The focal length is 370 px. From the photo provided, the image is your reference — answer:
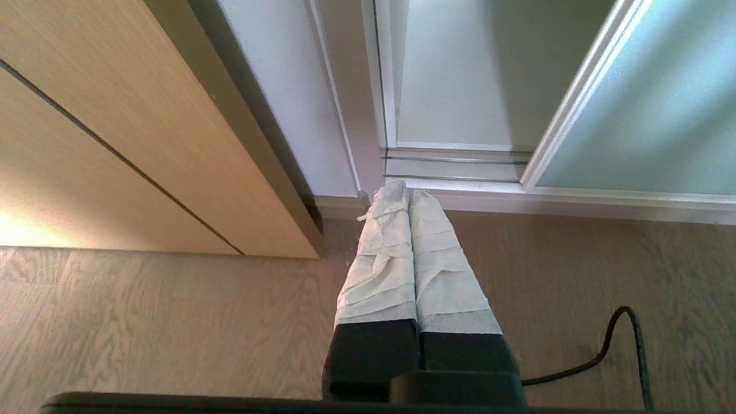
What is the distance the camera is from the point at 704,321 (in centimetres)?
63.5

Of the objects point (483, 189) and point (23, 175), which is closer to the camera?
point (23, 175)

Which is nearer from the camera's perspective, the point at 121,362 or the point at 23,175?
the point at 23,175

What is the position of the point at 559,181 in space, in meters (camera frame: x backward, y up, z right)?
(-0.682, 0.055, 0.357)

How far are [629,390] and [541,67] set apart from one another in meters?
0.639

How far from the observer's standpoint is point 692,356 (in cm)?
61.2

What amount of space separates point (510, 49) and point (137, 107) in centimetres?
76.9

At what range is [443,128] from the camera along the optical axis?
29.79 inches

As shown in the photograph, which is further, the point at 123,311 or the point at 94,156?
the point at 123,311

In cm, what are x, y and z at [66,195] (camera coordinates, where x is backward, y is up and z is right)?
(-52.5, 2.3, -42.7)

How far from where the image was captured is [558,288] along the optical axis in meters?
0.677

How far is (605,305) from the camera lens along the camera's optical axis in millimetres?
659

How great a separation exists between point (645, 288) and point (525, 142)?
0.344 m

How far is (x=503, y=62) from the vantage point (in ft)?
2.660

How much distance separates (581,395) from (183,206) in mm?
690

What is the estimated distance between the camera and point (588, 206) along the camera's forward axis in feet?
2.366

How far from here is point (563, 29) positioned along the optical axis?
2.721 ft
